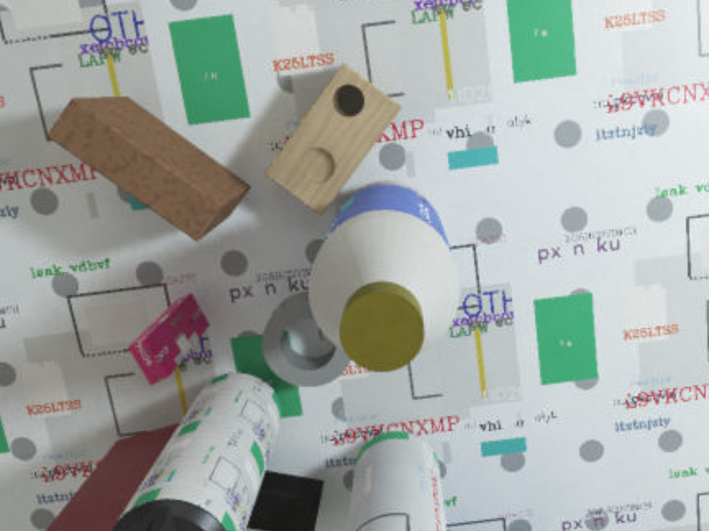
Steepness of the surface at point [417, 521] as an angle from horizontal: 90 degrees
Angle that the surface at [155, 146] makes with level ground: 89 degrees
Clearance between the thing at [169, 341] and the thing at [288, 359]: 3.5 cm
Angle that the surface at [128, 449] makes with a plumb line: 0 degrees
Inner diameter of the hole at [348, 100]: 1.7 cm
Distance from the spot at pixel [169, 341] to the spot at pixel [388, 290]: 16.4 cm
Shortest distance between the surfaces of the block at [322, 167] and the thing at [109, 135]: 1.7 cm
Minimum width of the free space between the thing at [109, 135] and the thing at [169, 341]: 5.2 cm
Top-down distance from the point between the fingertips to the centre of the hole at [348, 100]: 8.5 cm
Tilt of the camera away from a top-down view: 16 degrees
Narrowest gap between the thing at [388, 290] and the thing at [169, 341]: 8.8 cm
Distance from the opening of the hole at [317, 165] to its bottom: 0.3 cm
